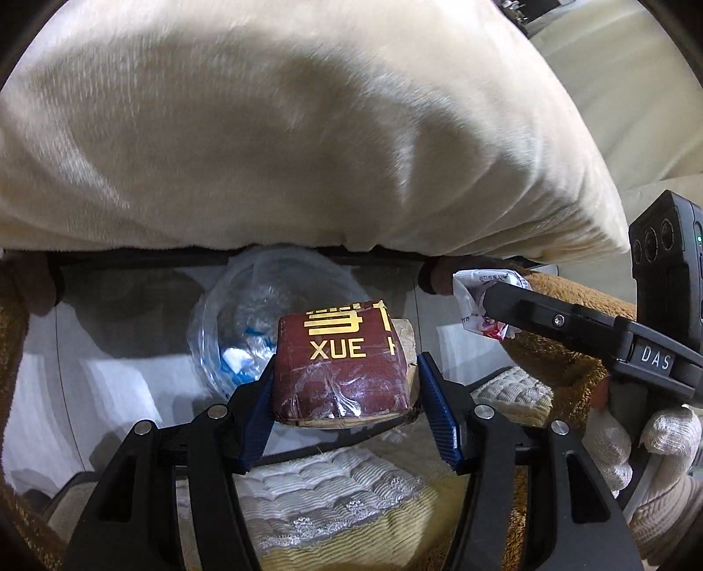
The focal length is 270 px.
the large cream plush cushion at (x=285, y=131) or the crushed dark red box at (x=341, y=374) in front ... the large cream plush cushion
the point at (x=454, y=168) depth ... 107 mm
greater camera distance (the point at (x=319, y=386), the point at (x=428, y=445)) ... the point at (x=428, y=445)
the point at (x=466, y=248) depth ... 248 mm
viewer distance to the point at (x=438, y=175) ... 111 mm
the point at (x=326, y=330) camera range ... 111 mm
range to the point at (x=346, y=408) ... 92 mm
range the large cream plush cushion at (x=285, y=131) to the crushed dark red box at (x=341, y=374) ... 88 mm
